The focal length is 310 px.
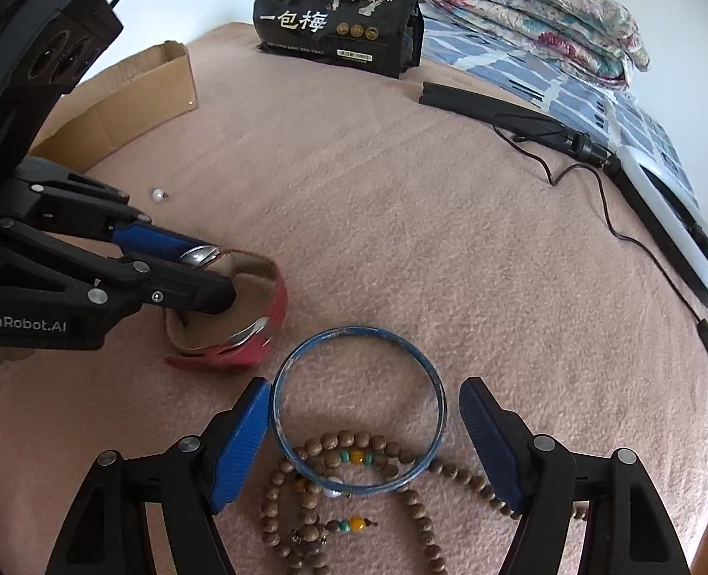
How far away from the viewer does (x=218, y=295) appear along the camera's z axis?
0.413 ft

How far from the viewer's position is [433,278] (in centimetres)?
15.0

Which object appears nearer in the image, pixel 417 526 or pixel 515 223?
pixel 417 526

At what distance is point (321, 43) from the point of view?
0.291m

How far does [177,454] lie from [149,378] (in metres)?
0.070

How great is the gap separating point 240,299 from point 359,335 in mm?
57

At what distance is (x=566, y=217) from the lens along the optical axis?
0.187 metres

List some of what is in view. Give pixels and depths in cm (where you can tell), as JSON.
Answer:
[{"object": "blanket", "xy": [398, 217], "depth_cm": 17.1}, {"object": "blue bangle", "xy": [357, 414]}, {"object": "black snack bag", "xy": [337, 13]}, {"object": "ring light", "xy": [676, 227]}]

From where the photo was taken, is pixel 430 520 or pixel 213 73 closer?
pixel 430 520

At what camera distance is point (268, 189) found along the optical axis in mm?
179

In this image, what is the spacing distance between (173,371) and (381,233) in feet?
0.407

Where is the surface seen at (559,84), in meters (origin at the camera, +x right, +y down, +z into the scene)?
(0.440, -0.453, 0.457)

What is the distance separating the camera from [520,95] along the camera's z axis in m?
0.345

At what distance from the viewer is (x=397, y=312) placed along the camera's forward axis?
0.140 meters

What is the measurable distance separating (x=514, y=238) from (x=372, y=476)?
153mm

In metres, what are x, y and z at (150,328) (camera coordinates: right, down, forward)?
(-0.100, 0.019, 0.128)

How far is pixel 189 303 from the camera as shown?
0.375 feet

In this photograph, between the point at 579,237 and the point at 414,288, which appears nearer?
the point at 414,288
